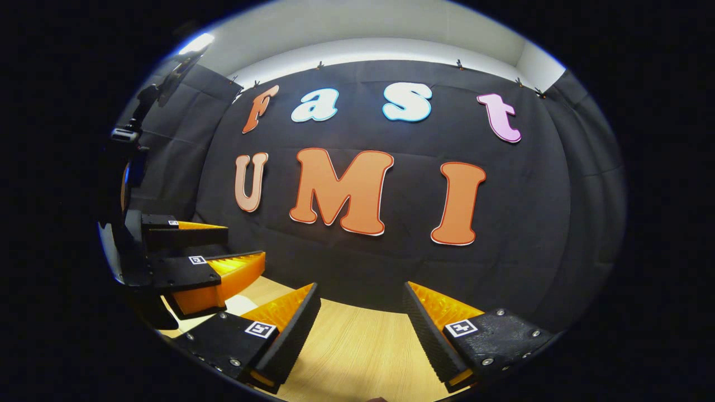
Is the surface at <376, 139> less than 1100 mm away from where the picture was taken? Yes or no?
yes

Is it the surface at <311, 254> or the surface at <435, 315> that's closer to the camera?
the surface at <435, 315>

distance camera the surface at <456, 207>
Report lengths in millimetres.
519 mm

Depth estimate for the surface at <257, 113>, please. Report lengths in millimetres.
766 mm

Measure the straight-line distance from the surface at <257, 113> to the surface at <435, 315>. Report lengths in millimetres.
1145 mm

